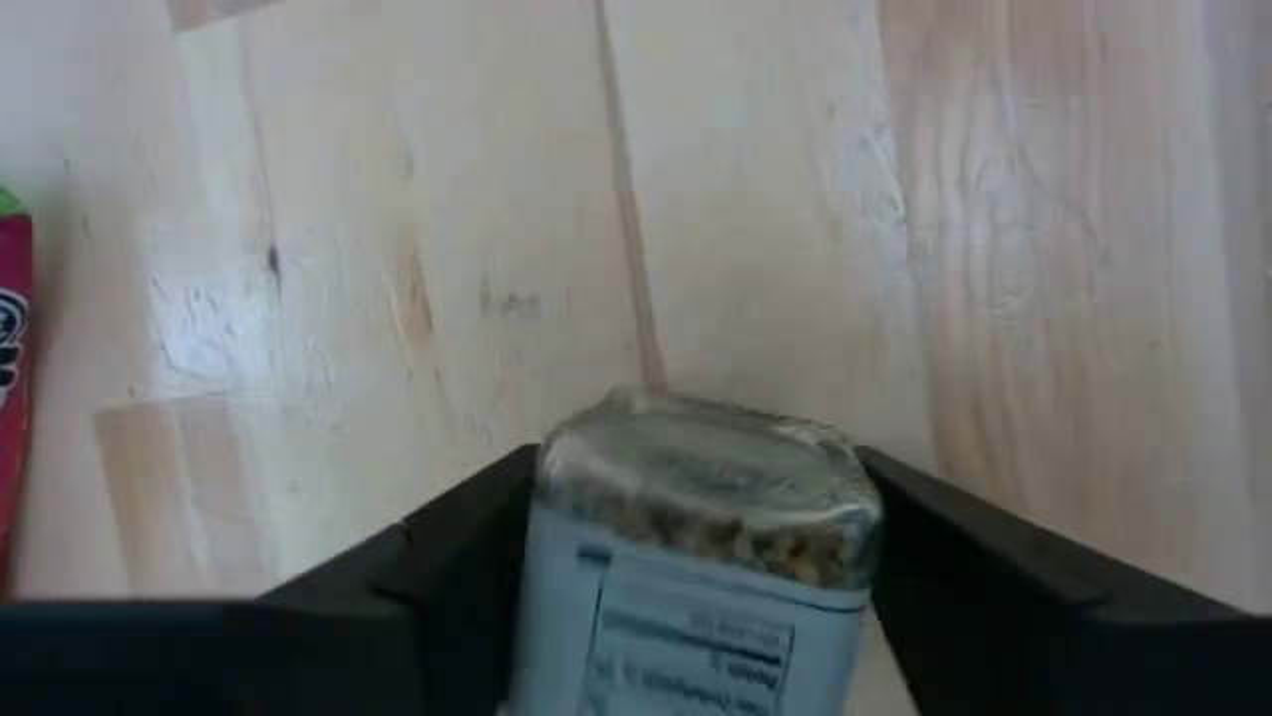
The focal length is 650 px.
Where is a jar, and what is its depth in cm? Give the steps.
Location: (708, 510)
Opposite edges: (528, 546), (870, 585)
Apparent span = √((870 − 528)² + (585 − 546)²) = 344 px
Physical span ≈ 4.1 cm
Depth = focal length × physical span ÷ apparent span = 650 × 4.1 ÷ 344 = 7.7 cm
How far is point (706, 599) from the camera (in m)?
0.075
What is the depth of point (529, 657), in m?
0.082
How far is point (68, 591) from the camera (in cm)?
15.4
